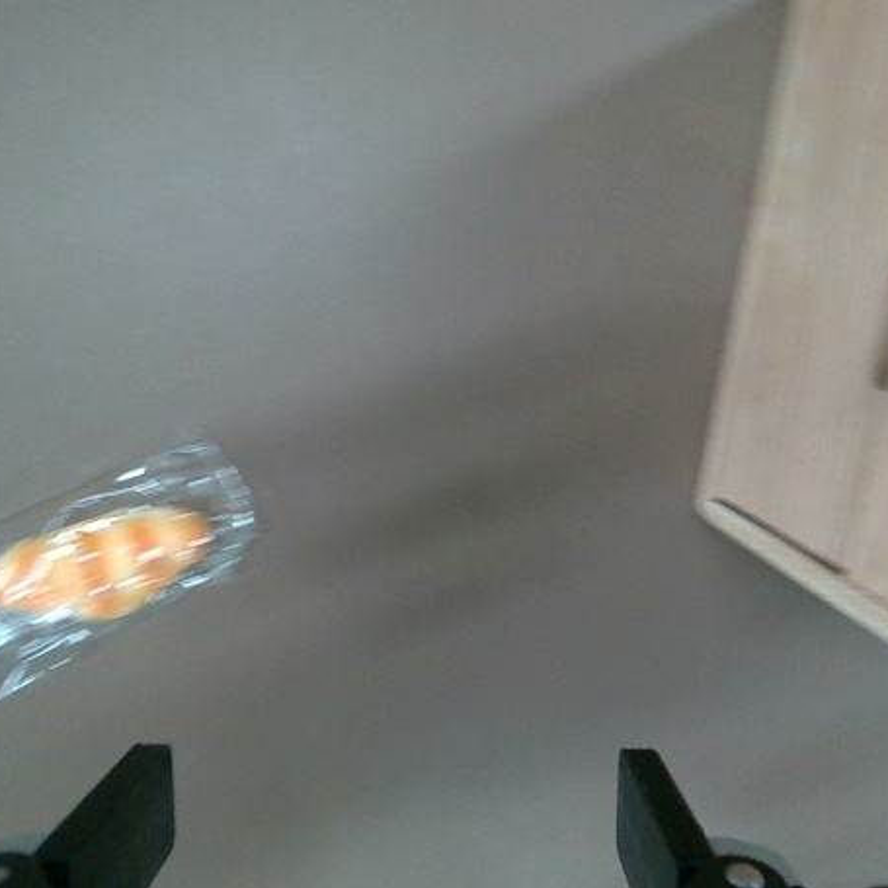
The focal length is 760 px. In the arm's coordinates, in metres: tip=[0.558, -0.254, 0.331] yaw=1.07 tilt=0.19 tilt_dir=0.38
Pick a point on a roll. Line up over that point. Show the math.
Roll: at (92, 565)
Where the gripper would land: (345, 417)
Gap right in the picture ≈ -0.157 m
Gap up in the picture ≈ -0.080 m
Picture right, in the arm's axes = (cos(yaw), sin(yaw)) = (cos(1.07), sin(1.07)) = (0.480, 0.877)
Picture up, in the arm's axes = (-sin(yaw), cos(yaw)) = (-0.877, 0.480)
Move = gap right · picture right + gap up · picture up = -0.157 · (0.480, 0.877) + (-0.080) · (-0.877, 0.480) = (-0.005, -0.176) m
Target = tip + move = (0.558, -0.254) + (-0.005, -0.176) = (0.553, -0.430) m
Distance to move = √((-0.005)² + (-0.176)²) = 0.176 m
Lined up already (within 0.02 m)? 0.176 ≥ 0.02, so no
